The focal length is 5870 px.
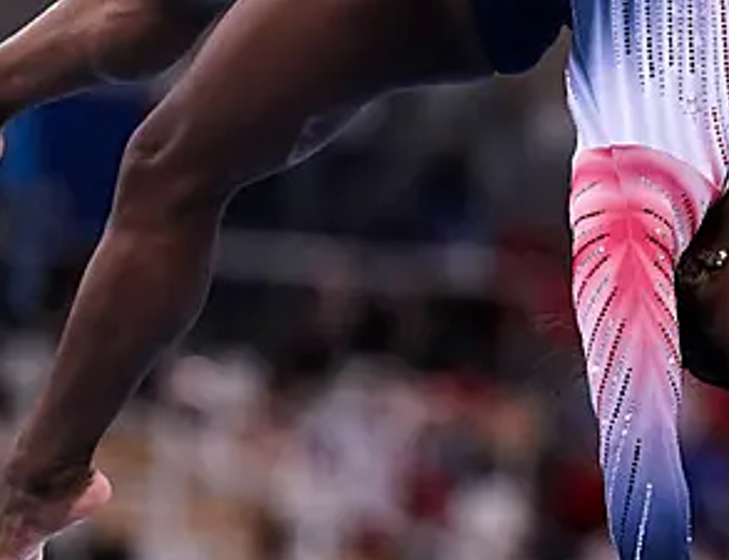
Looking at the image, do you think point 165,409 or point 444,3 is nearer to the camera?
point 444,3

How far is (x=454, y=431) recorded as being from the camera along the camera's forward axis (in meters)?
22.8

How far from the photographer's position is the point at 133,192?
974 cm

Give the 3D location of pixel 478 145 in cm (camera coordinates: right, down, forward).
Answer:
(50, -59, 2581)

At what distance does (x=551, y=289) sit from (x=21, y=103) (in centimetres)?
1341

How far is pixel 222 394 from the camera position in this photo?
22.3 metres

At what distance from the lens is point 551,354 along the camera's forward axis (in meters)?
9.42

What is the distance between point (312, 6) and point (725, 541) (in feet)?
46.3

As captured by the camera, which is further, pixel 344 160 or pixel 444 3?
pixel 344 160

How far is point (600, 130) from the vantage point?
27.5 feet

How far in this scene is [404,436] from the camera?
2265cm

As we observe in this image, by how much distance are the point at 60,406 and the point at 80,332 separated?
8.4 inches

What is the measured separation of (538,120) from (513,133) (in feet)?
1.50

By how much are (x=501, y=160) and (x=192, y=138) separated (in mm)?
16546

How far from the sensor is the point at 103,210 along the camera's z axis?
2339 cm

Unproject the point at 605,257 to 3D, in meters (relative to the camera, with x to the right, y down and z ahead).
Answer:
(0.33, -0.03, 8.14)

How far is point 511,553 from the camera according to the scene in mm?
22573

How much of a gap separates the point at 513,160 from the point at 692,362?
17.4 meters

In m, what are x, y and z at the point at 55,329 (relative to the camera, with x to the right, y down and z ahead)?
(-1.13, 0.18, 21.54)

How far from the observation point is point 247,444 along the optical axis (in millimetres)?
22375
